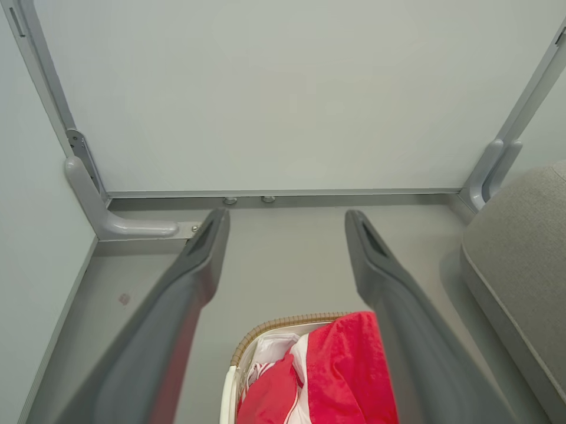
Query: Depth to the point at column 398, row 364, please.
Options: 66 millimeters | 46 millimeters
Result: 66 millimeters
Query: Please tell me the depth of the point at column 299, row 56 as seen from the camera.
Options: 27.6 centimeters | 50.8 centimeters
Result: 50.8 centimeters
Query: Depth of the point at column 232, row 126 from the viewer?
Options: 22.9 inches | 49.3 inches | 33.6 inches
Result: 22.9 inches
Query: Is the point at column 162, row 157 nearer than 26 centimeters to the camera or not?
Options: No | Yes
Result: No
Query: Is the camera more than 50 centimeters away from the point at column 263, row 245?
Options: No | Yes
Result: Yes
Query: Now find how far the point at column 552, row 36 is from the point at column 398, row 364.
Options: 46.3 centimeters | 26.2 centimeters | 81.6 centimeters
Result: 81.6 centimeters
